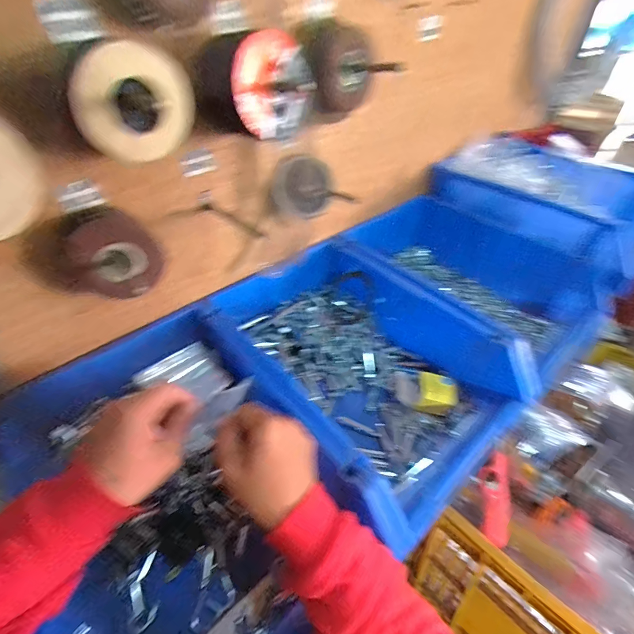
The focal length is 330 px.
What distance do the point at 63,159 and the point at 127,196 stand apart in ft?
0.262

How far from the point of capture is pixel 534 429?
2.003 ft

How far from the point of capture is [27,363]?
0.448 meters

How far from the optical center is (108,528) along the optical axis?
0.976 ft

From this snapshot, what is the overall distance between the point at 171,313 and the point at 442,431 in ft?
1.556

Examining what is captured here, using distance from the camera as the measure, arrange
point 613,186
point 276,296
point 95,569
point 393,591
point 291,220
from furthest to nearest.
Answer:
1. point 613,186
2. point 276,296
3. point 291,220
4. point 95,569
5. point 393,591

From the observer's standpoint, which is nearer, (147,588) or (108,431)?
(108,431)

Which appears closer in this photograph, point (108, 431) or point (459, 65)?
point (108, 431)

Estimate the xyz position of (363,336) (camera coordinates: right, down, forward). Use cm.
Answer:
(9.2, 3.8, 65.2)

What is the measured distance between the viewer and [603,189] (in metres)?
0.729

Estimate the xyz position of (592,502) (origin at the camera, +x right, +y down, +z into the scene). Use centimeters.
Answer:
(54.8, 36.9, 66.6)

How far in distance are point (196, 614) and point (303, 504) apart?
239 mm

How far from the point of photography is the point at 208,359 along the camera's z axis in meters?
0.575

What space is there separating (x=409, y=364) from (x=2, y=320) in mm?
587

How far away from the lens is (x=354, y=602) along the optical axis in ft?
0.891

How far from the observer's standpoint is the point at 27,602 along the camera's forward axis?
0.259 metres

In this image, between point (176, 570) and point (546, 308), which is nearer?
point (176, 570)

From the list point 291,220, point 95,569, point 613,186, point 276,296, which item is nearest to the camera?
point 95,569

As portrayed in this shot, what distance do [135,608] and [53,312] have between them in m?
0.366

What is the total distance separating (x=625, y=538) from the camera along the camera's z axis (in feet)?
2.002

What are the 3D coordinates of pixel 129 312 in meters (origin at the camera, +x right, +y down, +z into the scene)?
(-0.271, -0.007, 0.483)

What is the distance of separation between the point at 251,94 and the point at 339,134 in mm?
264

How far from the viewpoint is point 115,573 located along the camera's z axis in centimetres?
40.8
